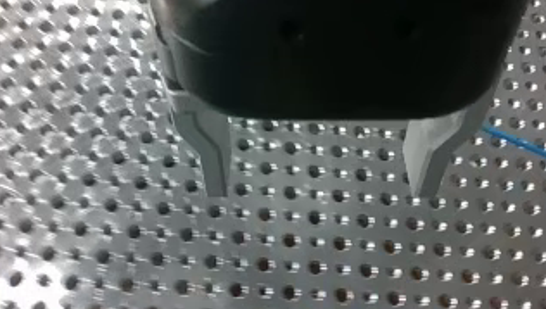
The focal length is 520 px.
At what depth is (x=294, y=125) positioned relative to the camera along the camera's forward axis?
1.050ft

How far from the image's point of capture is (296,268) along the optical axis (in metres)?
0.286

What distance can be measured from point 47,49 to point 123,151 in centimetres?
8.6

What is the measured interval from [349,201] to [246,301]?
0.268 ft

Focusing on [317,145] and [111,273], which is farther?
[317,145]

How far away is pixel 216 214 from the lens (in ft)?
0.976

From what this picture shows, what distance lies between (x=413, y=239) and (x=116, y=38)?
0.720 feet

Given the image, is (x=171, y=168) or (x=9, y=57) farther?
(x=9, y=57)

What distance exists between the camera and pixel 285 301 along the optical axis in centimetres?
27.7

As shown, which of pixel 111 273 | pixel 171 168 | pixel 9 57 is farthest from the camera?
pixel 9 57

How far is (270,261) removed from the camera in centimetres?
28.6

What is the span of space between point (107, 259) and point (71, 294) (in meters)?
0.024

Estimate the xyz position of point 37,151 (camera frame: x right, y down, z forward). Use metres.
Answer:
(-0.134, -0.002, 0.301)

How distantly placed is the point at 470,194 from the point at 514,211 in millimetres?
26

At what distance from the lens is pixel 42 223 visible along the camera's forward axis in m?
0.285

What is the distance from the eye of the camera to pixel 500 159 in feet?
1.048

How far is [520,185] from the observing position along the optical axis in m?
0.314

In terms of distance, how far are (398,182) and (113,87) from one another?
0.181 meters

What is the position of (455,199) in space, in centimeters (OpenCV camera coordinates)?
(10.7, 2.6, 30.8)

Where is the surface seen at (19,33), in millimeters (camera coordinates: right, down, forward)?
(-158, -75, 332)

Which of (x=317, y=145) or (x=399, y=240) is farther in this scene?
(x=317, y=145)

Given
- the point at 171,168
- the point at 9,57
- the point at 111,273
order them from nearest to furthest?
the point at 111,273 < the point at 171,168 < the point at 9,57

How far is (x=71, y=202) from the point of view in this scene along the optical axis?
29.1cm
